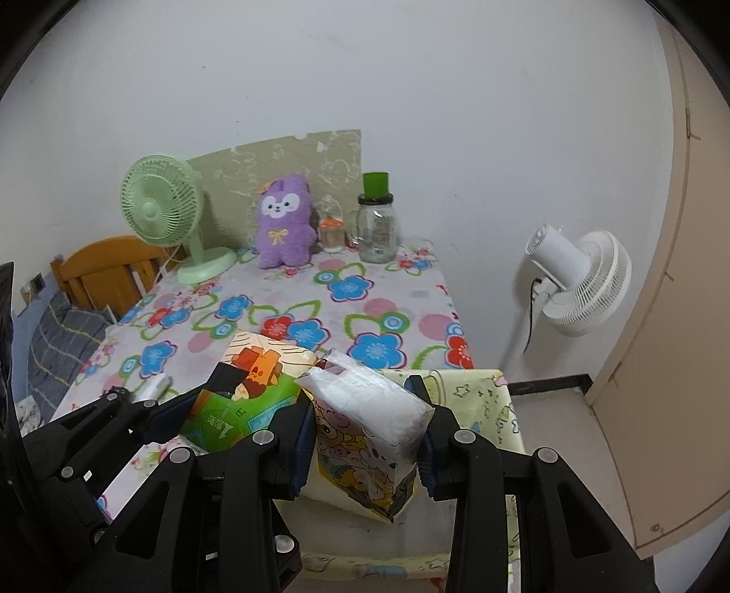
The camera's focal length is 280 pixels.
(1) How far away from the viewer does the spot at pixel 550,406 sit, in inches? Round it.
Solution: 40 inches
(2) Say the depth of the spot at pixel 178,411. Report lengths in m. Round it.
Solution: 0.11 meters
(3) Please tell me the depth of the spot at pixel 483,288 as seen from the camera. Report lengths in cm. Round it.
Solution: 76 centimeters
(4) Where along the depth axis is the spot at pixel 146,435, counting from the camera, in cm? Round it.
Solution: 9 centimeters
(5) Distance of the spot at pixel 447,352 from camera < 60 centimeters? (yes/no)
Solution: yes
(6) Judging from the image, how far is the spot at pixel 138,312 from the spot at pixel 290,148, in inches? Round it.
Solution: 21 inches
